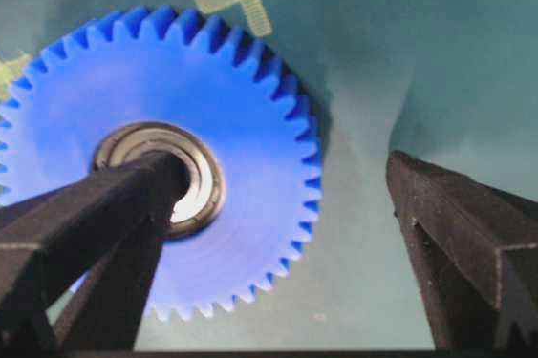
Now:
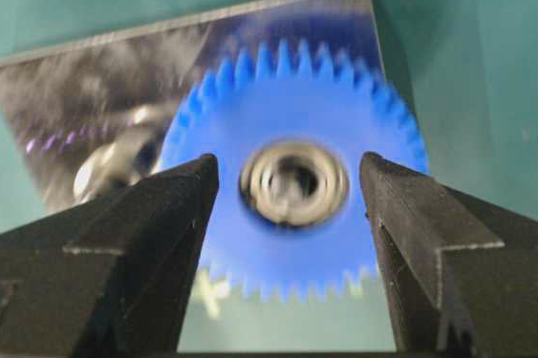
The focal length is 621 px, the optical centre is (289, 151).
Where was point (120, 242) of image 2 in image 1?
on the gripper
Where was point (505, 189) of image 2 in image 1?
out of view
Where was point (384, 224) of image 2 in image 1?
on the gripper
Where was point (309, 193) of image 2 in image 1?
moved
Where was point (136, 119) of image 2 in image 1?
out of view
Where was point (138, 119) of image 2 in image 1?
out of view
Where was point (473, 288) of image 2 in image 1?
on the gripper
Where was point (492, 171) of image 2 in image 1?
out of view
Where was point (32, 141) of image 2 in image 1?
out of view
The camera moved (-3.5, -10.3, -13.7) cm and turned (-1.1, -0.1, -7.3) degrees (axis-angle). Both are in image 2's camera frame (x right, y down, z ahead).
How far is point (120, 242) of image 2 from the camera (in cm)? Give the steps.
In image 1: it moves with the camera, so can't triangulate
Depth ≈ 9.4 cm
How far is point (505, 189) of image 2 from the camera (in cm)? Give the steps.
In image 1: out of view, so can't triangulate
Depth ≈ 27.0 cm
